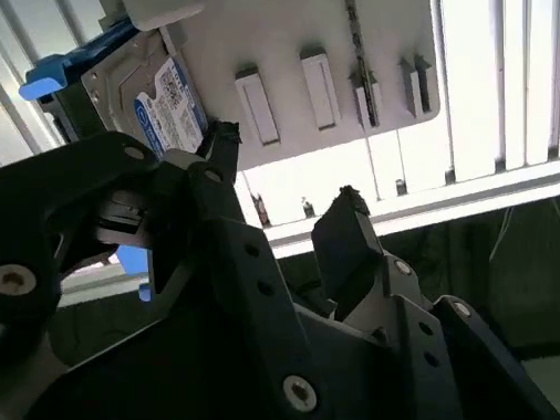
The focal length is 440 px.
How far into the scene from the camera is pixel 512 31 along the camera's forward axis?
1.006 ft

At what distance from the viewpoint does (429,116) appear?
30.9cm

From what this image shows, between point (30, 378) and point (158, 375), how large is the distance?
0.018 metres

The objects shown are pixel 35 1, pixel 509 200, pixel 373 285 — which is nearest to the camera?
pixel 373 285

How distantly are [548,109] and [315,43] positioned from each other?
18.6cm

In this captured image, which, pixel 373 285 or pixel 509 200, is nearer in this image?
pixel 373 285

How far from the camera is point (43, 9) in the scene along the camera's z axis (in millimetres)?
289

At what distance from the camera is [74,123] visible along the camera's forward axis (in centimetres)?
17.3

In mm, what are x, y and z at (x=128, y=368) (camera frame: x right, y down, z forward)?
(-23, 24, 64)

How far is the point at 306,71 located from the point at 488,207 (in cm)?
20.2

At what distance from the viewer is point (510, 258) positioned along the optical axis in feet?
4.793

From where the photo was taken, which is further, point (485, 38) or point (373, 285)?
point (485, 38)

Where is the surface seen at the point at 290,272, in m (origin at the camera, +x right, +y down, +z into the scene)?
(0.033, 0.206, 1.459)

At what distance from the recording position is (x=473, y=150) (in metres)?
0.356

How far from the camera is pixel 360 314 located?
11.3 centimetres

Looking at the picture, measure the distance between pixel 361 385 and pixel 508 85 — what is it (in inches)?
12.42

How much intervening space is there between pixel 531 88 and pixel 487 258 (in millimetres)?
1254

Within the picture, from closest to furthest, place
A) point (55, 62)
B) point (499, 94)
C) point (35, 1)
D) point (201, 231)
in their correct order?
point (201, 231), point (55, 62), point (35, 1), point (499, 94)

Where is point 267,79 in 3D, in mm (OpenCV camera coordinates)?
(-9, -93, 311)

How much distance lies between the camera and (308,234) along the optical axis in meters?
0.401

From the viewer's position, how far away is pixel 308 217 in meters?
0.390

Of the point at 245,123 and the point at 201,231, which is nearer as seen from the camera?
the point at 201,231

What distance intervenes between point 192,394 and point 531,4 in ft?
1.106
